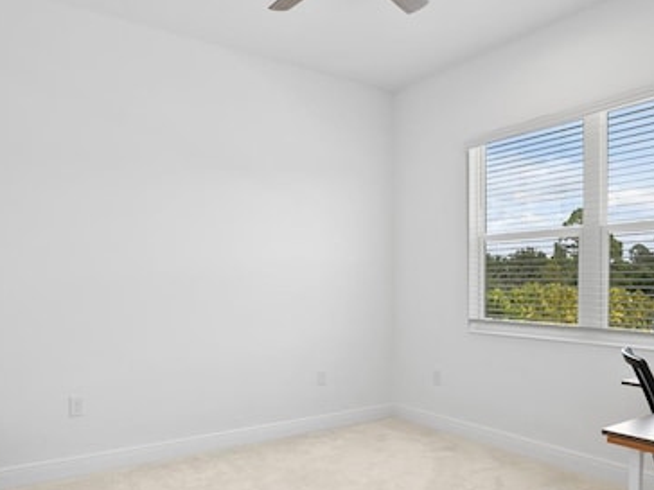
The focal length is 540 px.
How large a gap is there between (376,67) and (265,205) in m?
1.48

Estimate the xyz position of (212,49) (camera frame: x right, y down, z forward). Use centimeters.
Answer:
(-85, -143, 404)

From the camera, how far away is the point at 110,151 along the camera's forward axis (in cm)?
355

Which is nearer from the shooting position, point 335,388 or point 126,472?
point 126,472

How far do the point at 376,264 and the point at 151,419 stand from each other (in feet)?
7.70

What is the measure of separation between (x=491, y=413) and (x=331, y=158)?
241 cm

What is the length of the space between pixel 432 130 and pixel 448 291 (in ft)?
4.53

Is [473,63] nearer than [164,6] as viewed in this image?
No

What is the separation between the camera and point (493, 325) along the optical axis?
424cm

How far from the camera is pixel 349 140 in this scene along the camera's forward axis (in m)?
4.82

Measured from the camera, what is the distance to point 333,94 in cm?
474

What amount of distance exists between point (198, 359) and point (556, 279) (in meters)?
2.60

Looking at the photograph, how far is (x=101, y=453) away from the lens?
3.37 meters

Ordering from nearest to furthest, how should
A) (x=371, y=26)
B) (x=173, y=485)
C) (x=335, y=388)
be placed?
1. (x=173, y=485)
2. (x=371, y=26)
3. (x=335, y=388)

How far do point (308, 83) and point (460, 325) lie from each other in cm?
235

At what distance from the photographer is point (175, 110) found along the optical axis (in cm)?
385

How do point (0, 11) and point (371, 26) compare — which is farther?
point (371, 26)

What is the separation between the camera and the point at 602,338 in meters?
3.55

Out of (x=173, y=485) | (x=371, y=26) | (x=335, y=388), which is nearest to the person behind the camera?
(x=173, y=485)

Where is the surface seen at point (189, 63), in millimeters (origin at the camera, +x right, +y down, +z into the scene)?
(-994, -1295, 3924)

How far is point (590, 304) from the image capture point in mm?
3655

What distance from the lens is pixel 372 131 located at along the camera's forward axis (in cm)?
499

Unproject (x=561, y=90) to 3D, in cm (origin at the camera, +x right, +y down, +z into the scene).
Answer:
(156, -103, 383)
